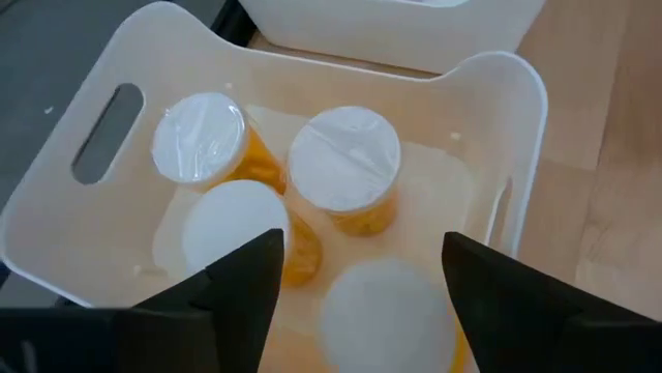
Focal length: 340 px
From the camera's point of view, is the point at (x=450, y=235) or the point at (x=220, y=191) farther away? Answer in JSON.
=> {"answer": "point at (x=220, y=191)"}
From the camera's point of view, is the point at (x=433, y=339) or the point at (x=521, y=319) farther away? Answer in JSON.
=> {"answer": "point at (x=433, y=339)"}
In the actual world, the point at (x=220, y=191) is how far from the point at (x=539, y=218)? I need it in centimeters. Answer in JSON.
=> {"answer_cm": 15.8}
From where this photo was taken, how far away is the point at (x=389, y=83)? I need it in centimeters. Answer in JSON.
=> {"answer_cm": 15.4}
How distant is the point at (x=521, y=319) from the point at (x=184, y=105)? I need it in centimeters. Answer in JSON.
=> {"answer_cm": 15.6}
